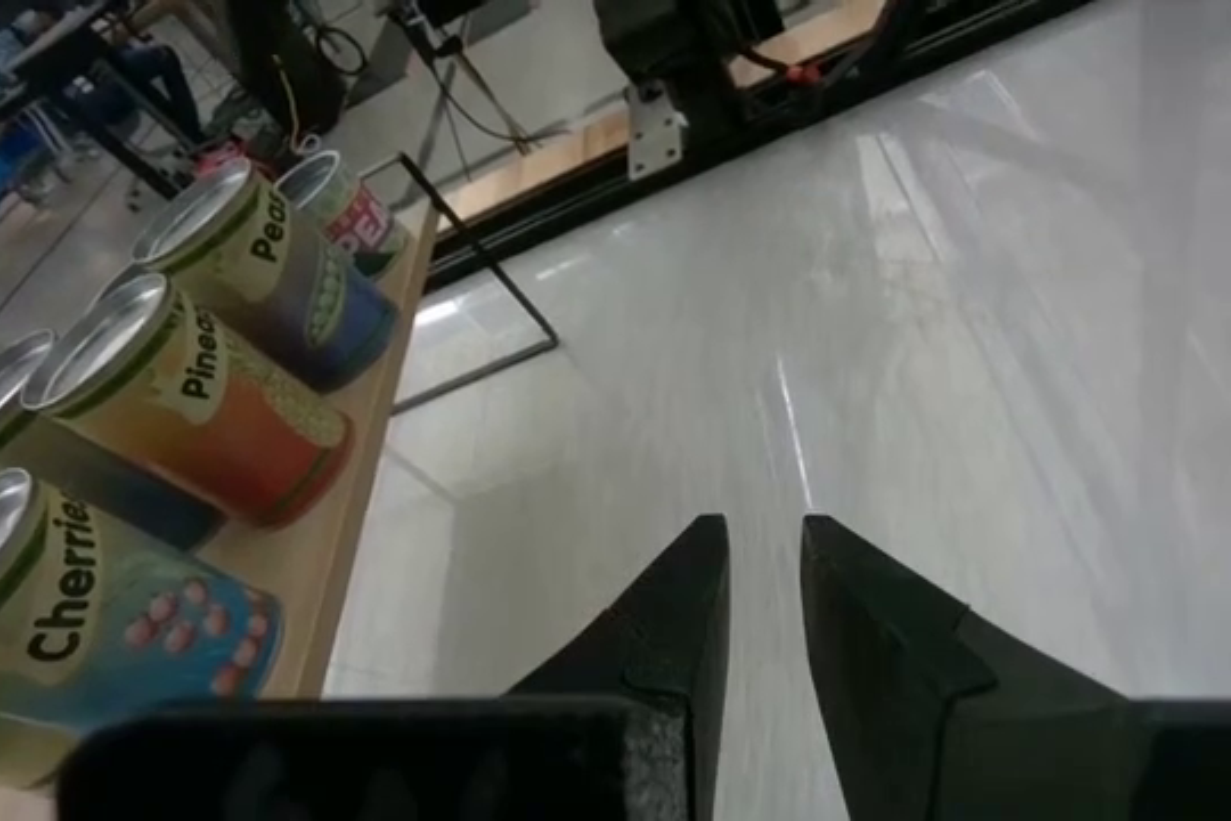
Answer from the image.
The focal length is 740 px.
the small can at (x=151, y=379) width across:
61 millimetres.
distance from camera to the silver-topped can at (x=322, y=190):
385 millimetres.
straight-line distance the small can at (x=151, y=379) to the silver-topped can at (x=322, y=190):
157 millimetres.
camera depth of the small can at (x=151, y=379):
268 millimetres.
